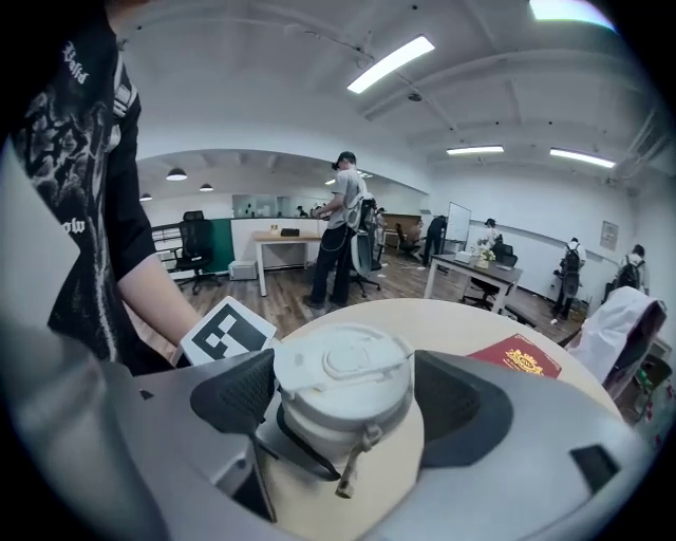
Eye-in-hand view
[request] Which one is closer up, the spot at column 239, row 252 or the white lid at column 344, row 366?
[reply] the white lid at column 344, row 366
[request] Which one is closer up, the spot at column 458, row 320 or the spot at column 463, row 179?
[reply] the spot at column 458, row 320
[request] So how far is the spot at column 318, row 151 from the white lid at column 344, row 366? Round it.
[reply] 352 cm
[request] How much distance separates the camera from the spot at column 318, row 151? Round it.
[reply] 263 cm
[request] is the spot at column 282, row 275 closer than 400 cm to the camera
[reply] yes
[request] Is the spot at column 334, row 154 more distant from the camera than 100 cm?
[reply] yes
[request] Depth to the spot at column 290, row 153, please. Round it.
[reply] 243 cm
[request] Give me the direct distance from the spot at column 334, row 154 to the spot at column 282, row 275. Round it.
[reply] 259 cm
